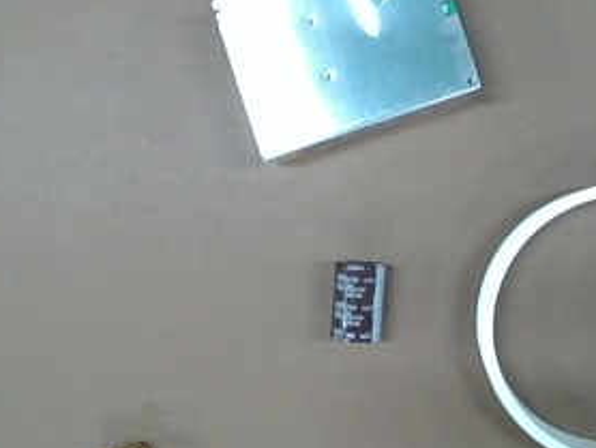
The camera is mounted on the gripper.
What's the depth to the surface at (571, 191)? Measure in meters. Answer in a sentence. Looking through the camera, the surface at (571, 191) is about 0.496 meters away.
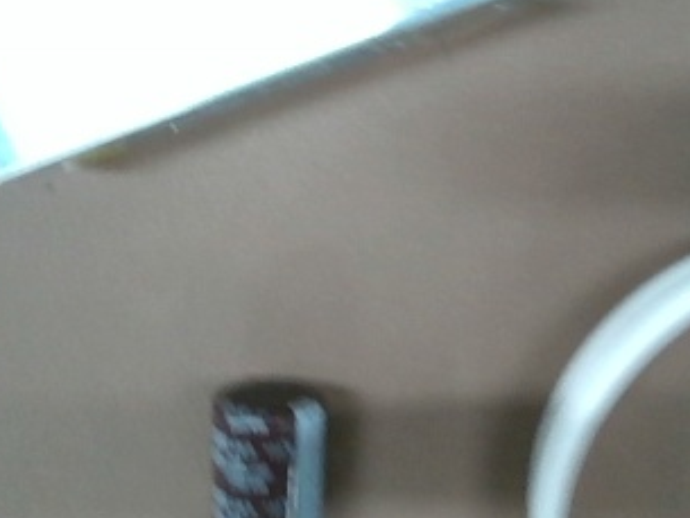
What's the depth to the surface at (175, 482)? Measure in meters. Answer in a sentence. Looking through the camera, the surface at (175, 482) is about 0.262 meters away.
